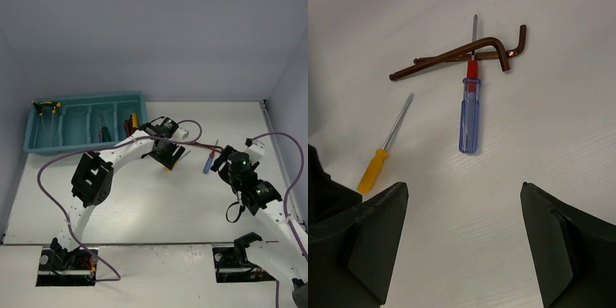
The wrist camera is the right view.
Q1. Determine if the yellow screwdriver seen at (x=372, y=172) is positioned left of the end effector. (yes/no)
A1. Yes.

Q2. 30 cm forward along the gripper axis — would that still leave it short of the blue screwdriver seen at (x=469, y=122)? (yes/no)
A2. No.

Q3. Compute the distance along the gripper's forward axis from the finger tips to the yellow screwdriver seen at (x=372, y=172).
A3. 13 cm.

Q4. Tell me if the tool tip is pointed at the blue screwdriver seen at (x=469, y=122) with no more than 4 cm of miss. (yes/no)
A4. No.

